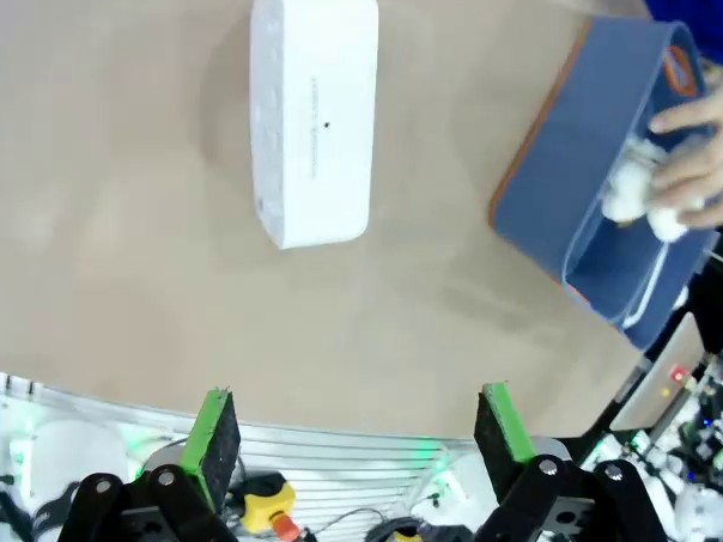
the surface at (589, 25) observed depth - 33.3 centimeters
the surface at (313, 522) depth - 77.0 centimeters
nearer to lens (the surface at (196, 49) / the surface at (578, 213)) - the surface at (196, 49)
d_depth(the surface at (498, 68), the surface at (201, 101)) - 8.6 centimeters
the surface at (138, 43) camera distance - 19.2 centimeters
